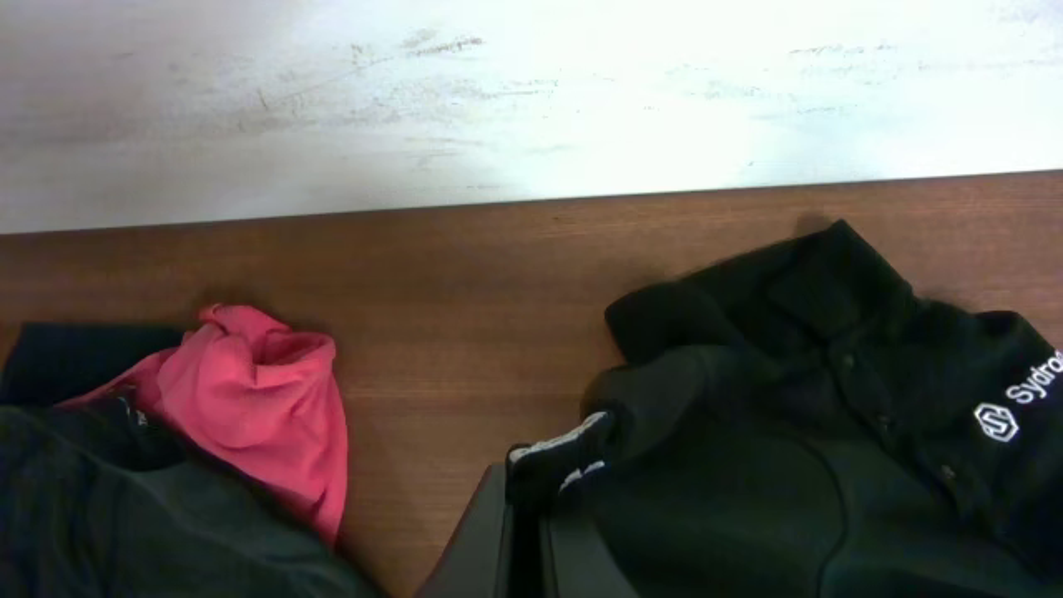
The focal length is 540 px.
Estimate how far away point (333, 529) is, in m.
0.351
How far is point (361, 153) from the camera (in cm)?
35.1
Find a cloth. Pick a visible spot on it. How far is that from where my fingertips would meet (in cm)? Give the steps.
Where the fingertips would meet: pixel (527, 491), depth ≈ 9.5 cm
Cloth: pixel (241, 389), depth ≈ 35.3 cm
Forward = object depth - fingertip depth = 35.3 - 9.5 = 25.8 cm
Right of the fingertips ≈ -19.1 cm
Down from the fingertips ≈ 2.5 cm
Distance = √(forward² + right² + down²) = √(25.8² + (-19.1)² + 2.5²) = 32.2 cm
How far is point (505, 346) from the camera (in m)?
0.393
